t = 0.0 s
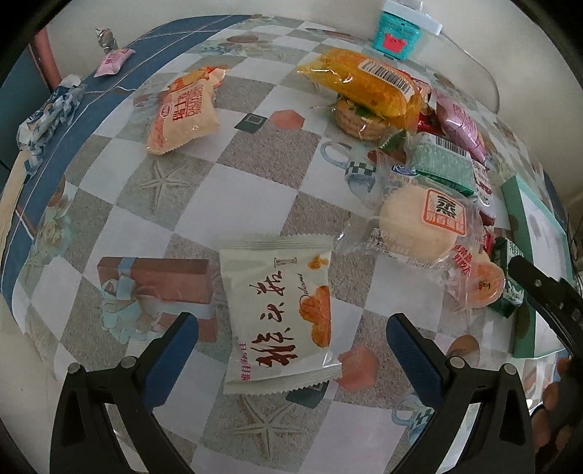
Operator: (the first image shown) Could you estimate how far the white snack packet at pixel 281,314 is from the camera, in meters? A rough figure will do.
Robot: 0.11 metres
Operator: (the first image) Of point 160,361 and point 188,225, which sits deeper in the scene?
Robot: point 188,225
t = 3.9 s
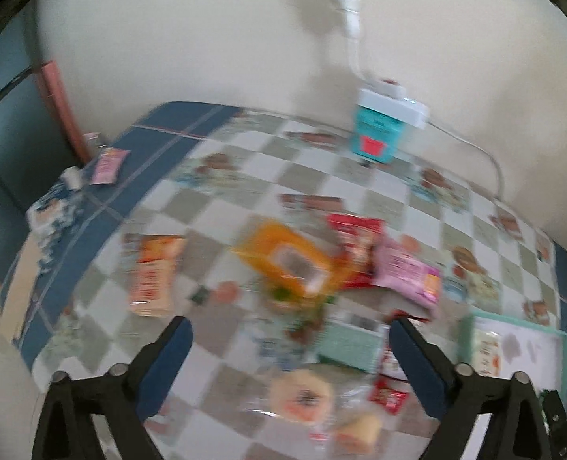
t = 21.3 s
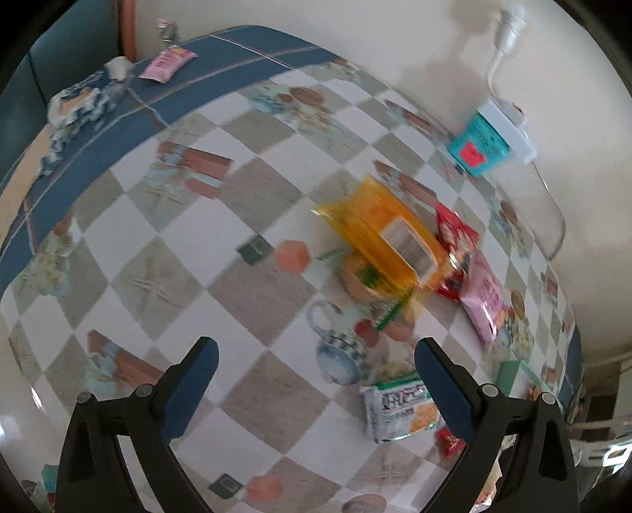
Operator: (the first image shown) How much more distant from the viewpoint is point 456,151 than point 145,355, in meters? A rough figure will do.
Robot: 0.08 metres
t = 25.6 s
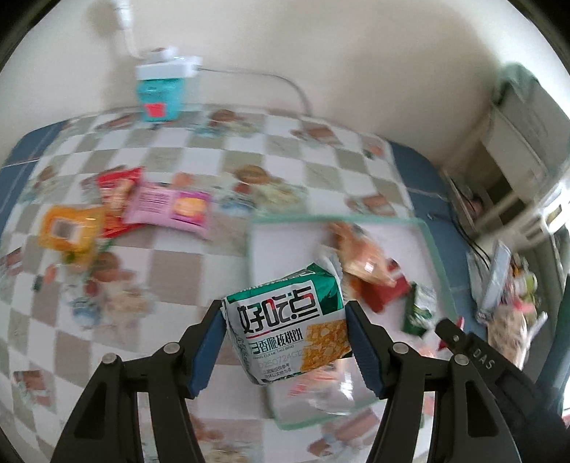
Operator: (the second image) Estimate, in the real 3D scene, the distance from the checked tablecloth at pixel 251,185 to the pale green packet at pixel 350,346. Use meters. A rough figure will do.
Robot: 0.26 metres
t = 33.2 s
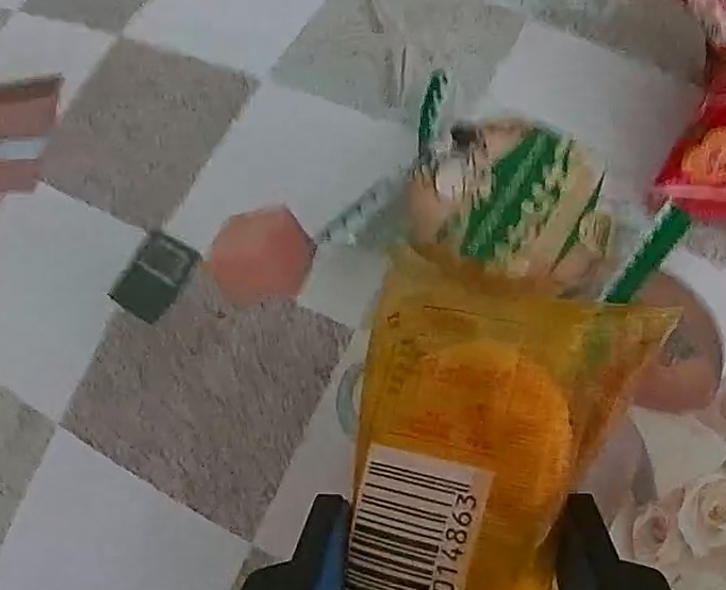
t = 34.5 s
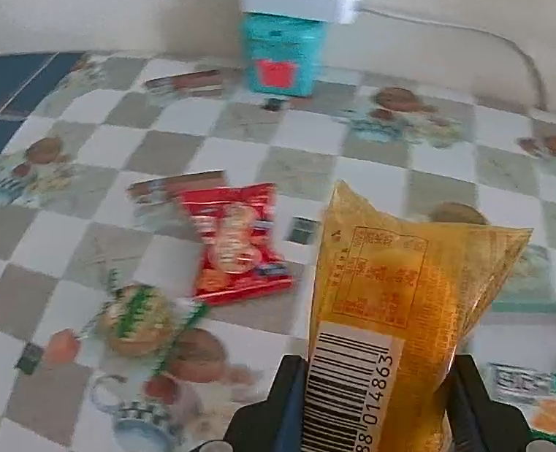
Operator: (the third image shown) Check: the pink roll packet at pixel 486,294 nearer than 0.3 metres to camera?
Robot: yes
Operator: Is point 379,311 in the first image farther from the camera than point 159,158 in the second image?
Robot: no
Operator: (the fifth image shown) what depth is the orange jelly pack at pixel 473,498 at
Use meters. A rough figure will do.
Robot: 0.10 metres
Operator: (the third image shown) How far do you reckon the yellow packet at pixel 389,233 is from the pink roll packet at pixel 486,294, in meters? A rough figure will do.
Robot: 0.13 metres
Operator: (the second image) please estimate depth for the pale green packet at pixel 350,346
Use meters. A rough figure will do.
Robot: 0.19 metres
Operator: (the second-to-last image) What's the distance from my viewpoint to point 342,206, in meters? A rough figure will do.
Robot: 0.18 metres
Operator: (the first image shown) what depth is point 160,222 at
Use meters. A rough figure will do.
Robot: 0.13 metres
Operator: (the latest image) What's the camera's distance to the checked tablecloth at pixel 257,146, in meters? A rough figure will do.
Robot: 0.42 metres
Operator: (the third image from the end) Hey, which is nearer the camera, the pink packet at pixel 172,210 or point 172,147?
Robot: the pink packet at pixel 172,210
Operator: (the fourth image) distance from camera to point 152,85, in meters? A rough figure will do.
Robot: 0.28 metres
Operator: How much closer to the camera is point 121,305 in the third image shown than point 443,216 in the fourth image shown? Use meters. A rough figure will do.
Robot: 0.26 metres
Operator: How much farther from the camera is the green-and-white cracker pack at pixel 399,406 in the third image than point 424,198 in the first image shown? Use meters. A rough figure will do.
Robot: 0.04 metres
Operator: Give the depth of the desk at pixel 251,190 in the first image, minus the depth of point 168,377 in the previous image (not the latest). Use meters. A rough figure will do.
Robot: -0.02 metres
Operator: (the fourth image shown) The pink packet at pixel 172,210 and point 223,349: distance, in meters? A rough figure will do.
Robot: 0.16 metres
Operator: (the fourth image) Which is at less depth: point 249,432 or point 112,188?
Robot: point 249,432
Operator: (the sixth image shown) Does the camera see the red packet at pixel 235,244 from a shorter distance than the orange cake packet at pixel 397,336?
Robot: no
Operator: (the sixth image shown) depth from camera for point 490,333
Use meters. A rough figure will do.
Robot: 0.29 metres
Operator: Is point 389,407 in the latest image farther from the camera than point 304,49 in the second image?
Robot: no
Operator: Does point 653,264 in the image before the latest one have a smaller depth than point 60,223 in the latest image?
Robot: yes
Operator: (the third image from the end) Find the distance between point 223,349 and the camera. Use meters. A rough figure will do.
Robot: 0.20 metres
